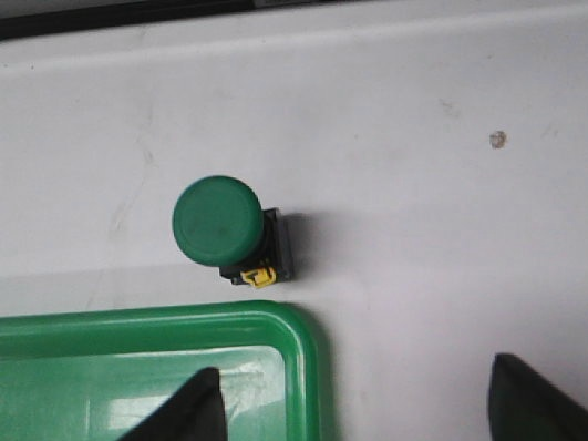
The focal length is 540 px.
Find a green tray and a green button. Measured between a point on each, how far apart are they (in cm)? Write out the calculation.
Green tray: at (82, 376), depth ≈ 30.1 cm
Green button: at (217, 216), depth ≈ 23.1 cm
Gap in the image plane ≈ 12.3 cm
Depth gap = 30.1 − 23.1 = 7.0 cm
Distance = √(gap in the image plane² + depth gap²) = √(12.3² + 7.0²) = 14.2 cm
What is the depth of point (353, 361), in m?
0.289
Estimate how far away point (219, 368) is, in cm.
29.4
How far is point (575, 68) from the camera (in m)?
0.308
